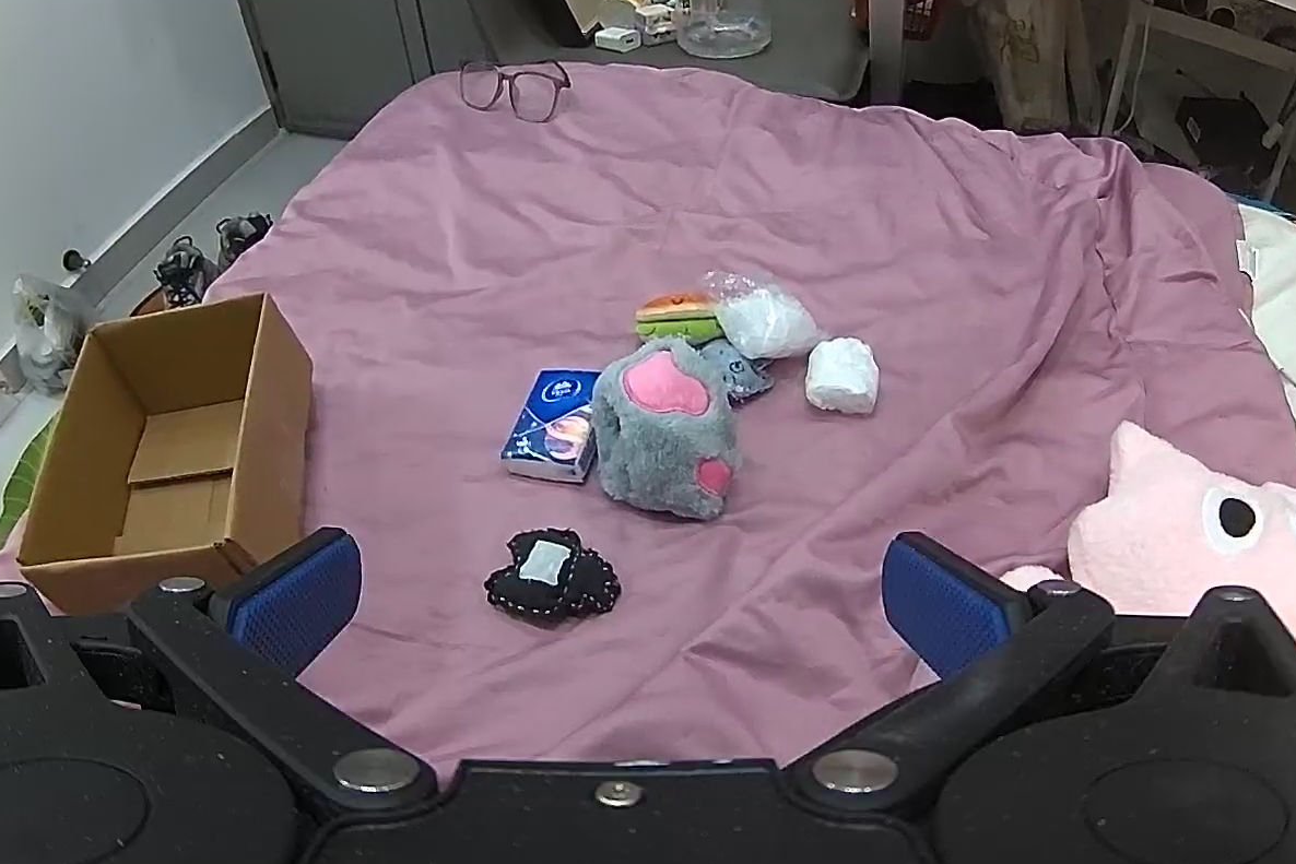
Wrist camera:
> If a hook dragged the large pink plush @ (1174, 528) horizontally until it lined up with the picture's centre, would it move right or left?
left
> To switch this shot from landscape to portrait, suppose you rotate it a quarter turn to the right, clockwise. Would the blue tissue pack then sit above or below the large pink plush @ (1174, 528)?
above
